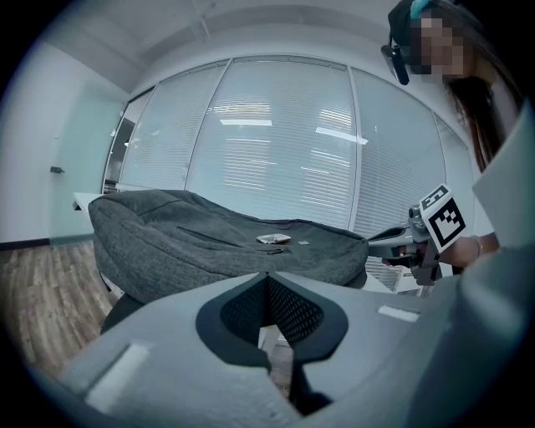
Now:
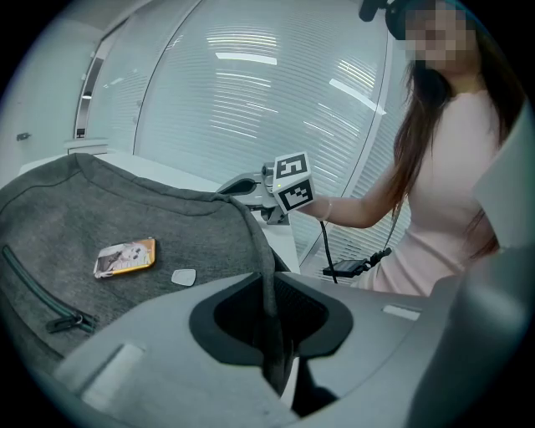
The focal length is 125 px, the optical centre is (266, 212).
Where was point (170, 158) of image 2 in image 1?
hidden
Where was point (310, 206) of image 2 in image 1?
moved
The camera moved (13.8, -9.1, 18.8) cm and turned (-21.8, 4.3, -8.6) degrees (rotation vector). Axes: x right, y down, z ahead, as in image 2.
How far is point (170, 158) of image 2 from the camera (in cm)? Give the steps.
In image 1: hidden, so can't triangulate
Estimated depth ≈ 49.1 cm
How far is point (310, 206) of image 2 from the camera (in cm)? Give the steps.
In image 1: it moved, so can't triangulate
Estimated depth ≈ 26.4 cm
